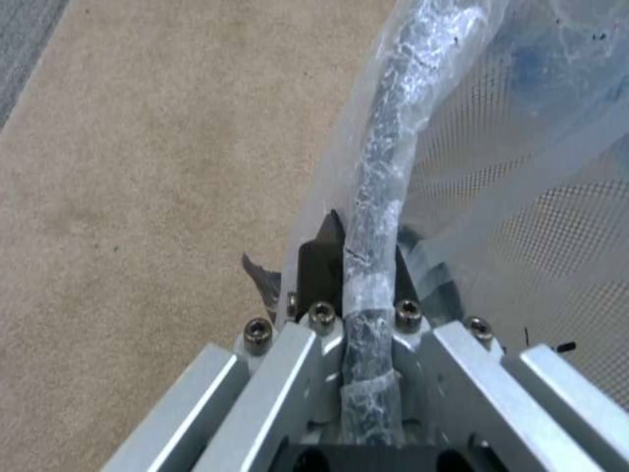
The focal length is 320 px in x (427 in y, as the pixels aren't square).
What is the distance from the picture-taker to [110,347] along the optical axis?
39.9 centimetres

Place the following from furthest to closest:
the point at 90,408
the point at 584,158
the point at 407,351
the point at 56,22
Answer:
the point at 56,22, the point at 90,408, the point at 584,158, the point at 407,351

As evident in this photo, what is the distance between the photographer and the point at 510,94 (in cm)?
18.1

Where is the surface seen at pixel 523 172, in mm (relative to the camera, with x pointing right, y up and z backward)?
(136, 33, -209)

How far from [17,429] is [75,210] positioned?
0.703ft

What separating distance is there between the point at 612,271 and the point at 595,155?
0.178 ft

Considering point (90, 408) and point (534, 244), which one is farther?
point (90, 408)

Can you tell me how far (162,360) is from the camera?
0.402 meters

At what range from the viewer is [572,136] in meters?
0.183

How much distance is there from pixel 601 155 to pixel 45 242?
58.9cm

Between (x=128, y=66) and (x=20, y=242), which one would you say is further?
(x=128, y=66)

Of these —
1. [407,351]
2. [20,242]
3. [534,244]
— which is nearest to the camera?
[407,351]

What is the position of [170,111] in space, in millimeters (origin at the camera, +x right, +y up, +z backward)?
(-243, 160, -530)

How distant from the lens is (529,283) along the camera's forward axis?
0.232 meters

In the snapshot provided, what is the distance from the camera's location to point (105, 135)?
0.499 metres

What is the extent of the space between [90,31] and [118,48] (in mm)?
59

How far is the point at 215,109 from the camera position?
0.543 m

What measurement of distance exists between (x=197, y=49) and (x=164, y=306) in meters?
0.361

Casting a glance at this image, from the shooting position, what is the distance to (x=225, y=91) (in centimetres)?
55.7

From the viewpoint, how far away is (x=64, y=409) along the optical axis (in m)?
0.370

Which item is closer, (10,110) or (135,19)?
(10,110)

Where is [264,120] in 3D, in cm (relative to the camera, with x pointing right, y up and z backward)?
(-8.8, 15.2, -54.7)

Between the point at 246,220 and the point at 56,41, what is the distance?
0.422 metres
